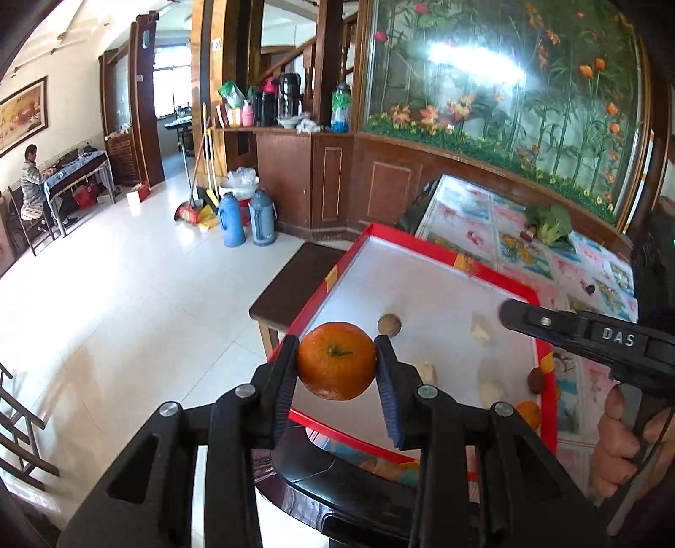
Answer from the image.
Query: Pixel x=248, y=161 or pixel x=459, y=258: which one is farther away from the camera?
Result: pixel x=248, y=161
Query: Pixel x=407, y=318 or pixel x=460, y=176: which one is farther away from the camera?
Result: pixel x=460, y=176
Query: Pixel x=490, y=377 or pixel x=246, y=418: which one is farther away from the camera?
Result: pixel x=490, y=377
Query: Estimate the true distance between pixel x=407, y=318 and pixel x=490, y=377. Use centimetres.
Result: 10
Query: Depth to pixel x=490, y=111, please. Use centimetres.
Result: 92
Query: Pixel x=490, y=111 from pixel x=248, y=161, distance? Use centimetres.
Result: 166
